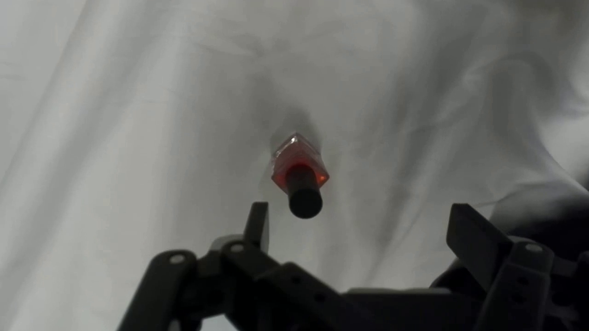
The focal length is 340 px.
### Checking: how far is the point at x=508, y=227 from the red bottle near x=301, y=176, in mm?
About 192 mm, straight-line.

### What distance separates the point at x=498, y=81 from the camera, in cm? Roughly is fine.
It's 23 cm away.

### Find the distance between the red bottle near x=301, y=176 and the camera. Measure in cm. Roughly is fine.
Depth: 18 cm.

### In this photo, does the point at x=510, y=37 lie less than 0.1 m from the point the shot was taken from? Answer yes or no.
no

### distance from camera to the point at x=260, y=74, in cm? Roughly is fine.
Around 22 cm.

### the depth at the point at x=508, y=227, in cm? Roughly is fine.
I'd estimate 27 cm.

